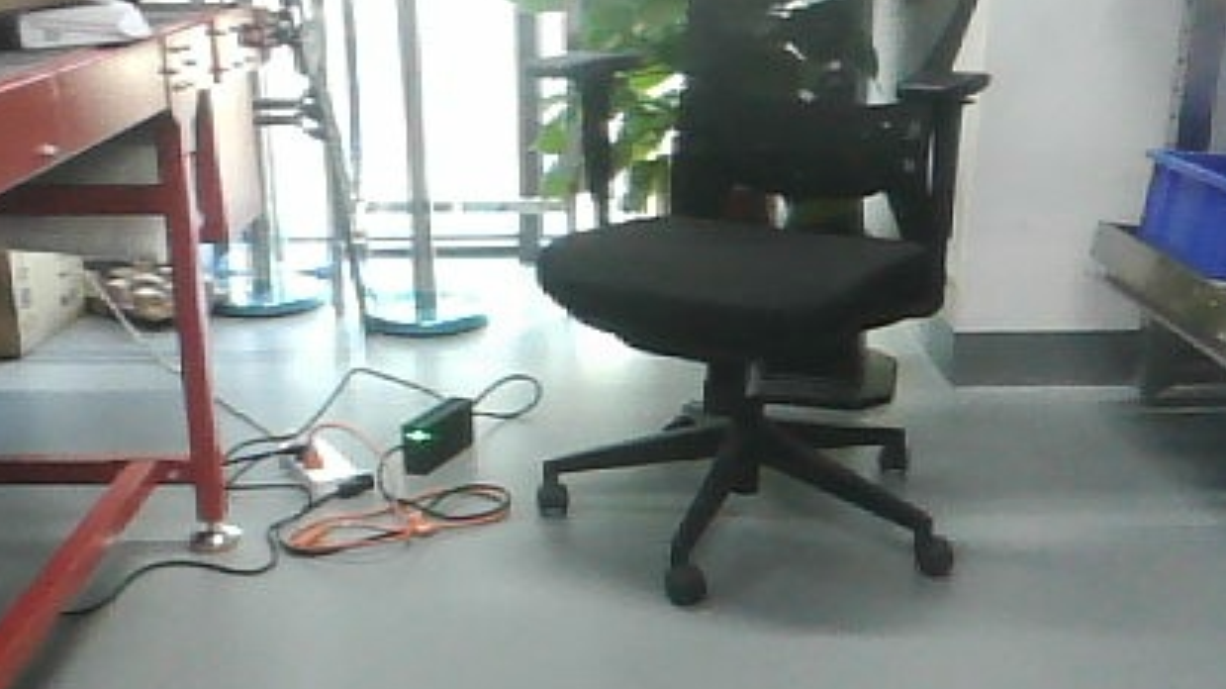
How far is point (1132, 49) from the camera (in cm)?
270.7
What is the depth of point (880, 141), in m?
2.258
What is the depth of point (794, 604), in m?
2.102
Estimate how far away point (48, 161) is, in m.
1.589
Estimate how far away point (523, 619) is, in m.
2.136
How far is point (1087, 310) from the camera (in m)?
2.805
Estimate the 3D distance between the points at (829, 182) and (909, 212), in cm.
15.1
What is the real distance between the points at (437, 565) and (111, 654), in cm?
52.5
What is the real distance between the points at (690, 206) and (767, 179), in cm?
14.7
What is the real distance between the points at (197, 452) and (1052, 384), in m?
1.702
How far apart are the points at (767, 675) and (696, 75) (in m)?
1.040
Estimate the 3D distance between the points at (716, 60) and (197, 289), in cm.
91.3
